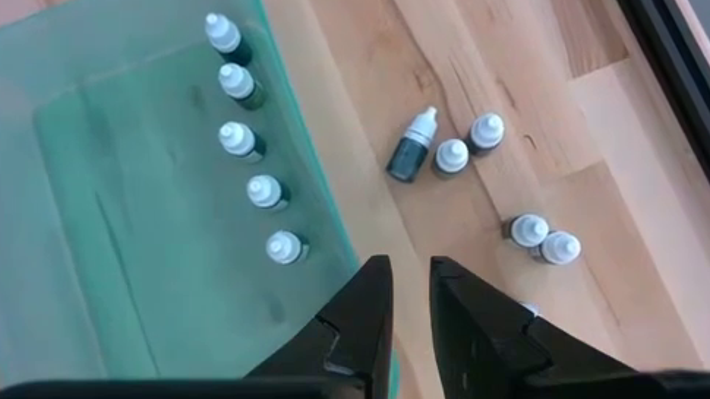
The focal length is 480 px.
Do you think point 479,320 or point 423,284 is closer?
point 479,320

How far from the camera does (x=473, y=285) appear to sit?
8.8 centimetres

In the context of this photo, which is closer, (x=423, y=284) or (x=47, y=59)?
(x=423, y=284)

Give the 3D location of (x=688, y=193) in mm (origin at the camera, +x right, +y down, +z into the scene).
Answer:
(205, -4, 283)

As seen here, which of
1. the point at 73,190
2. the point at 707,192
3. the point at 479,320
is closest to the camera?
the point at 479,320

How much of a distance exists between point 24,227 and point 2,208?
0.020 meters

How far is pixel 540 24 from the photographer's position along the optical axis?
0.992ft

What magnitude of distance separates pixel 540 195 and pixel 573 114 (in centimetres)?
5.6

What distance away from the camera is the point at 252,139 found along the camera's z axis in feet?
0.921

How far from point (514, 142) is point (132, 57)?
0.257 metres

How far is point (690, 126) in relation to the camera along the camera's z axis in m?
0.284

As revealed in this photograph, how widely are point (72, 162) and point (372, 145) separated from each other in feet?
0.646

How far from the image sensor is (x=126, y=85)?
1.050ft

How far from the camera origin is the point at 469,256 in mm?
290

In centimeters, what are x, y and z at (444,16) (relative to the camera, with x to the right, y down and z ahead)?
(5.9, -12.0, 30.8)

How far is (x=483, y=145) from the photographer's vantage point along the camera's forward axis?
0.266 m

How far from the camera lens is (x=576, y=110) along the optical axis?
0.965 feet

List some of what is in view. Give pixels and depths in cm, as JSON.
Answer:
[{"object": "green tray", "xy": [114, 307], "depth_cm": 30.4}, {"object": "tiny bottles", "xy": [450, 154], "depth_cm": 26.1}]
